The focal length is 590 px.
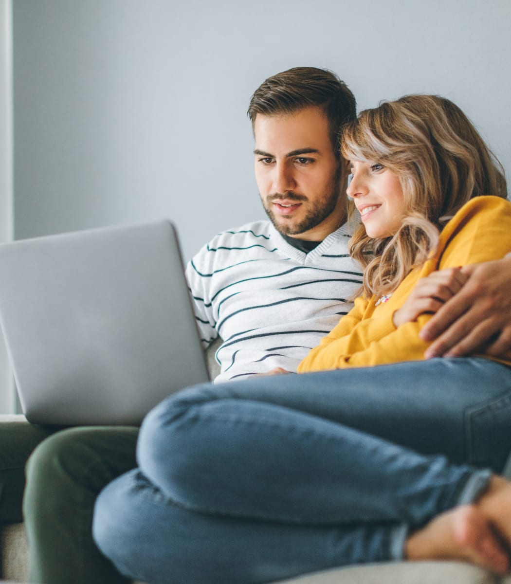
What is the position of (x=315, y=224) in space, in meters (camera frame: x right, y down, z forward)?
(0.15, -0.17, 1.50)

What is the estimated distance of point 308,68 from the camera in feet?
5.00

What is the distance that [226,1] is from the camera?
6.08ft

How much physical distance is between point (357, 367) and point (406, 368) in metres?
0.11

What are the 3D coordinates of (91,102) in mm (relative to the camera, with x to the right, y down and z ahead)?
(-567, -653, 2045)

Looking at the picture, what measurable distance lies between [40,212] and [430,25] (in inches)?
54.4

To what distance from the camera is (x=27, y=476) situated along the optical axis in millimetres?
1039

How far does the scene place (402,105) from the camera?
1.28 meters

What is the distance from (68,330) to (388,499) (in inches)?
23.7

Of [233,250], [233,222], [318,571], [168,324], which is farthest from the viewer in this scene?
[233,222]

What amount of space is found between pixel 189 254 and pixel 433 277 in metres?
1.07

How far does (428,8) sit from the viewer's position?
1573mm

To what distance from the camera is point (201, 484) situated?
0.76 metres

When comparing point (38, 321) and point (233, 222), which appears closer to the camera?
point (38, 321)

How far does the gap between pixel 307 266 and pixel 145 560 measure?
0.82 meters

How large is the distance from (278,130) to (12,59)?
1129 mm

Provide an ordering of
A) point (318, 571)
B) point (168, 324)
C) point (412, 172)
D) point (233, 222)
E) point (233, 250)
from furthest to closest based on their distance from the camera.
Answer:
1. point (233, 222)
2. point (233, 250)
3. point (412, 172)
4. point (168, 324)
5. point (318, 571)

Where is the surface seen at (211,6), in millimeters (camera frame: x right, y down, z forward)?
(-139, -904, 1876)

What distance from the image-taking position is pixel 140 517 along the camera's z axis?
797 mm

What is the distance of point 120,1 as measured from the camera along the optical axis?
6.56ft

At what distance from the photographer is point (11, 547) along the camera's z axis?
1090 millimetres

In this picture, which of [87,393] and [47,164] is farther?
[47,164]
